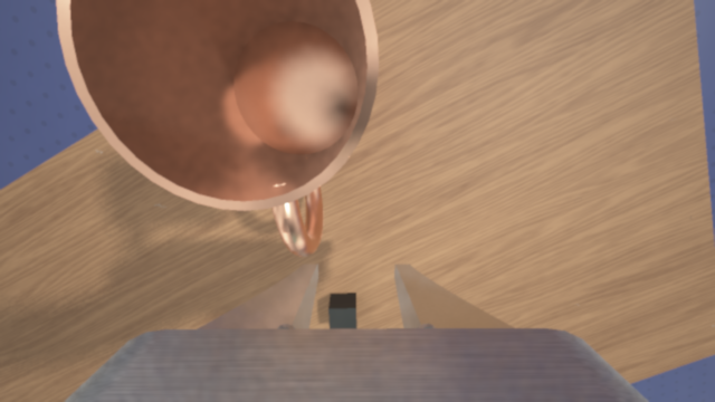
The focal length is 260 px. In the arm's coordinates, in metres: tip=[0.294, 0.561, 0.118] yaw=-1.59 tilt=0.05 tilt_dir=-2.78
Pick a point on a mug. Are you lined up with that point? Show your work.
Mug: pixel (229, 96)
Going straight down, the gripper lands at: (354, 217)
Gap right in the image ≈ -0.072 m
Gap up in the image ≈ 0.079 m
Image right, in the arm's axes = (cos(yaw), sin(yaw)) = (cos(-1.59), sin(-1.59)) = (-0.019, -1.000)
Image up, in the arm's axes = (-sin(yaw), cos(yaw)) = (1.000, -0.019)
Move = gap right × image right + gap up × image up = -0.072 × (-0.019, -1.000) + 0.079 × (1.000, -0.019) = (0.080, 0.070) m
New position = tip + move = (0.294, 0.561) + (0.080, 0.070) = (0.374, 0.631) m
Length of the move = √(0.080² + 0.070²) = 0.106 m
Lined up (within 0.02 m)? 0.106 ≥ 0.02, so no
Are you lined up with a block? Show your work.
Block: pixel (342, 310)
Going straight down, the gripper lands at: (354, 217)
Gap right in the image ≈ -0.010 m
Gap up in the image ≈ -0.067 m
Image right, in the arm's axes = (cos(yaw), sin(yaw)) = (cos(-1.59), sin(-1.59)) = (-0.019, -1.000)
Image up, in the arm's axes = (-sin(yaw), cos(yaw)) = (1.000, -0.019)
Move = gap right × image right + gap up × image up = -0.010 × (-0.019, -1.000) + (-0.067) × (1.000, -0.019) = (-0.067, 0.011) m
New position = tip + move = (0.294, 0.561) + (-0.067, 0.011) = (0.227, 0.572) m
Length of the move = √((-0.067)² + 0.011²) = 0.068 m
Lined up (within 0.02 m)? 0.068 ≥ 0.02, so no
